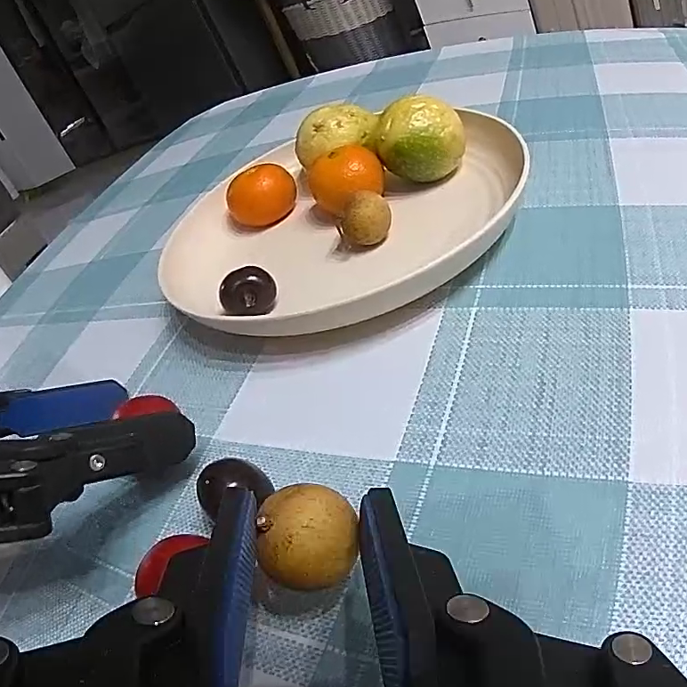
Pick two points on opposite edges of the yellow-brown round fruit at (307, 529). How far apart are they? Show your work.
Real size ≈ 2.6 cm
Opposite edges: (307, 483), (307, 591)
Size in the image = 591 − 483 = 108 px
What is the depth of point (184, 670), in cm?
6.7
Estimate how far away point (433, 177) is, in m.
0.269
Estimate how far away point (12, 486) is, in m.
0.127
